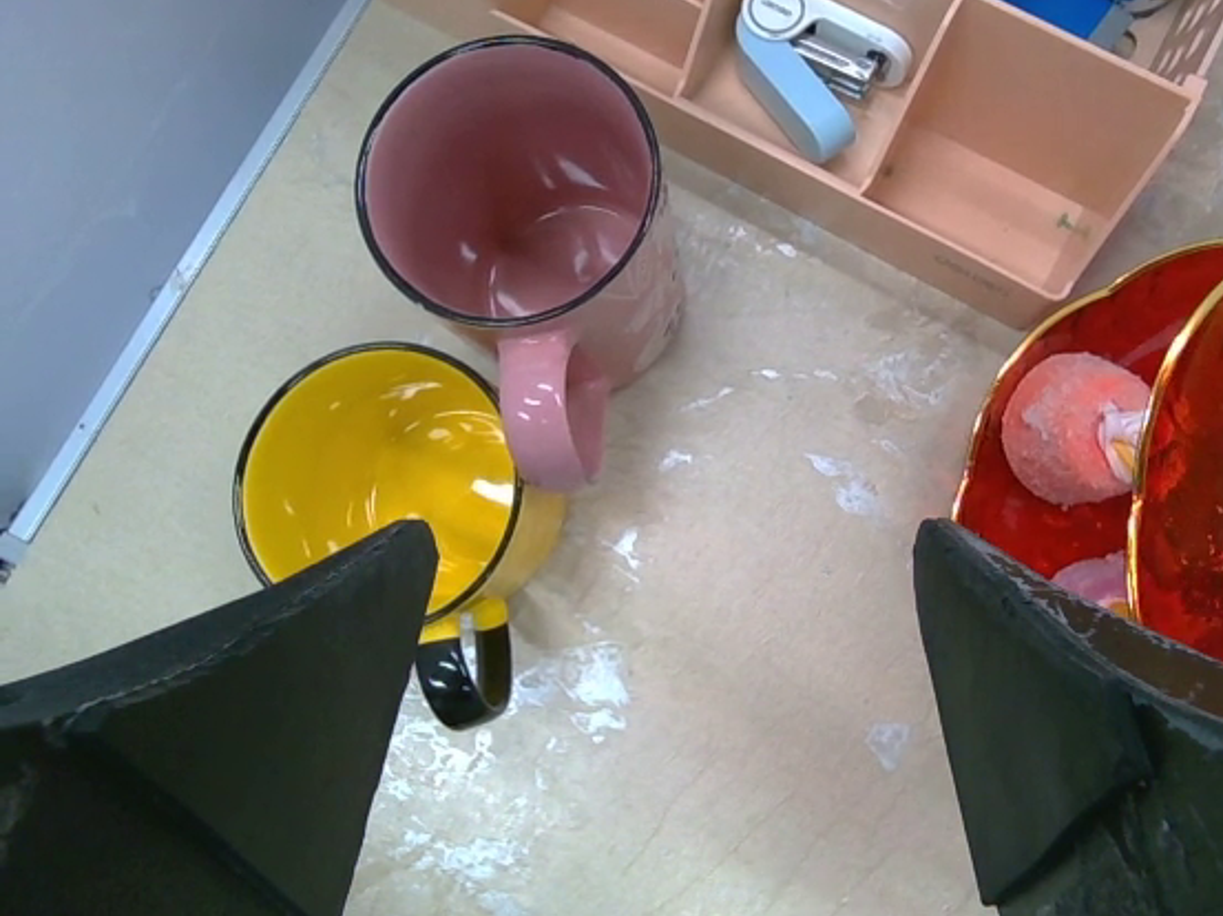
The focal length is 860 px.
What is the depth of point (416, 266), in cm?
25.9
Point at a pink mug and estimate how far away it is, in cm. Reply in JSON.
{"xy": [509, 186], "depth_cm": 31.0}
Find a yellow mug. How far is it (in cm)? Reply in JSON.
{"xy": [385, 432], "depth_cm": 32.2}
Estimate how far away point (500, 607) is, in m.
0.315
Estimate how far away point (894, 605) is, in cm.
33.1
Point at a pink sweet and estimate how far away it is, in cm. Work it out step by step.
Location: (1053, 410)
Endpoints: (1056, 502), (1087, 355)
Size in pixels = √((1087 - 1056)² + (502 - 355)²) = 150 px
Physical size ≈ 5.5 cm
Distance = focal length · physical size / size in pixels = 860 · 5.5 / 150 = 31.5 cm
